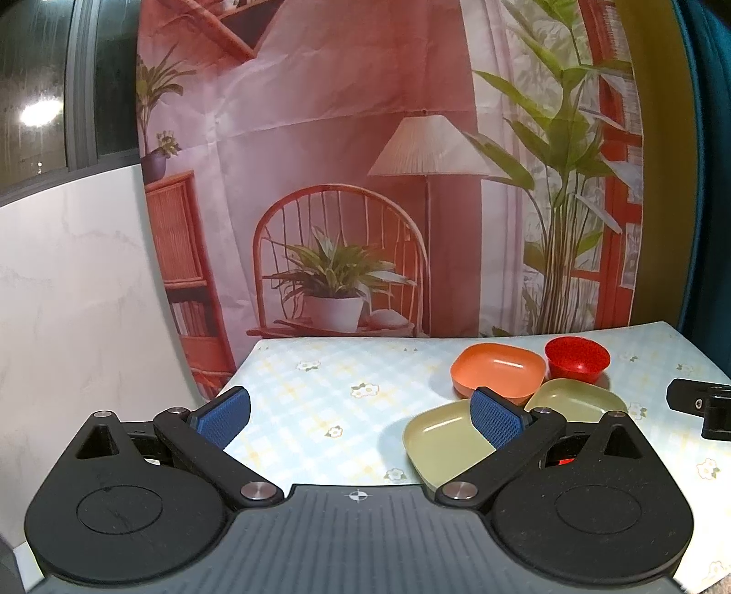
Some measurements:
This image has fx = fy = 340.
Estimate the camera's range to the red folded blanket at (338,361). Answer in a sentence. I can't answer that: there isn't a red folded blanket in the photo.
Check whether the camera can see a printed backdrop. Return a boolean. True
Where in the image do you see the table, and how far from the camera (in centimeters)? (320,379), 59.1 centimetres
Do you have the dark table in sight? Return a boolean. False
